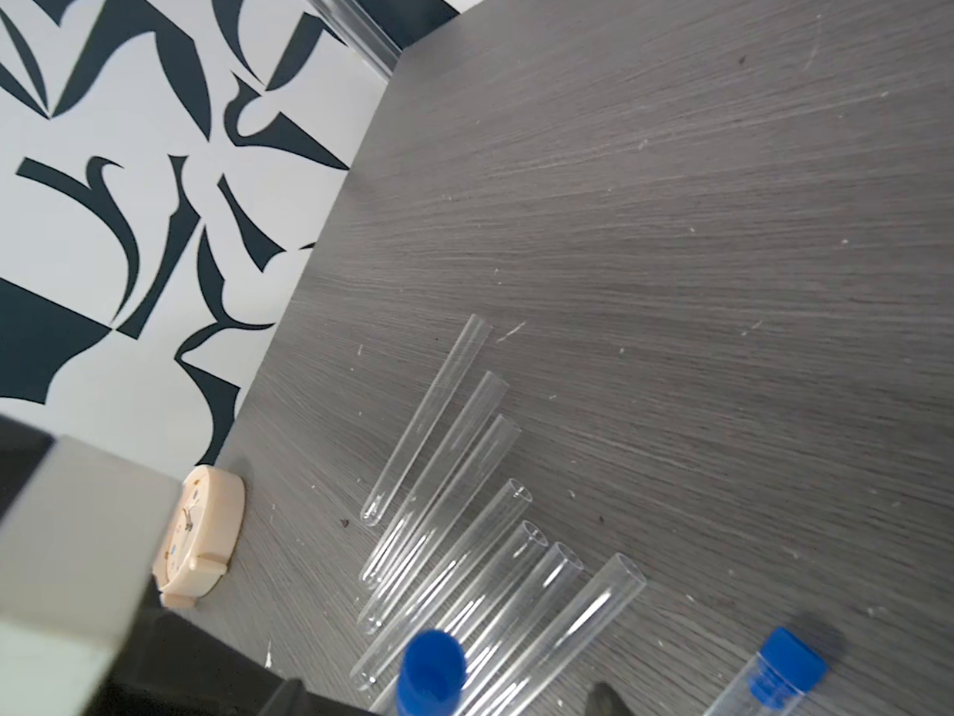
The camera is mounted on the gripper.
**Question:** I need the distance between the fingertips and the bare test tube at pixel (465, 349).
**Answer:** Distance from the fingertips to the bare test tube at pixel (465, 349): 28.0 cm.

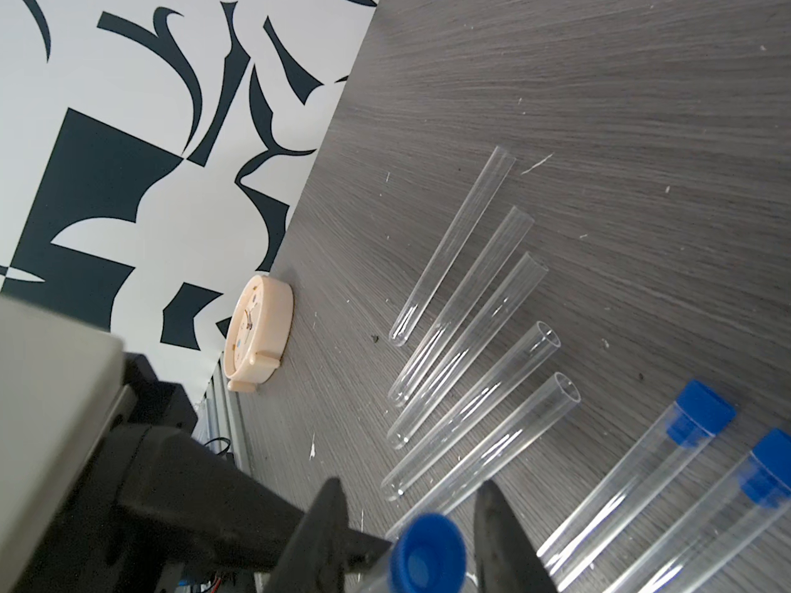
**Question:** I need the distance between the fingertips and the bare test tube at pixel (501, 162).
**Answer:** Distance from the fingertips to the bare test tube at pixel (501, 162): 23.1 cm.

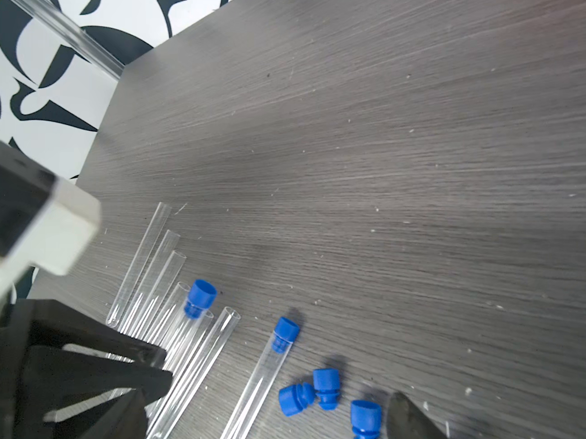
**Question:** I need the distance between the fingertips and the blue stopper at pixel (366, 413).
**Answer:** Distance from the fingertips to the blue stopper at pixel (366, 413): 8.9 cm.

